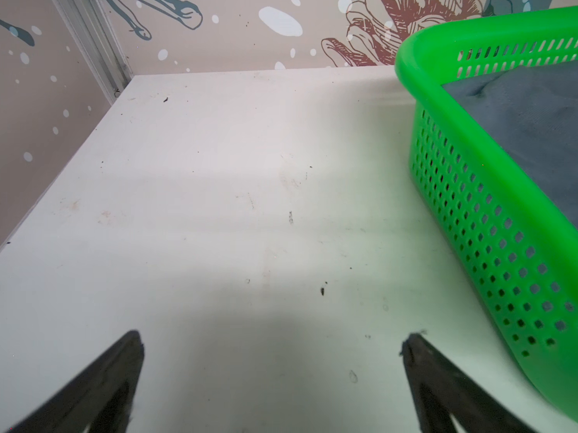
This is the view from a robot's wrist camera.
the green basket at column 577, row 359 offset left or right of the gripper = right: 4.6 in
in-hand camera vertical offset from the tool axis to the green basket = down: 0.4 in
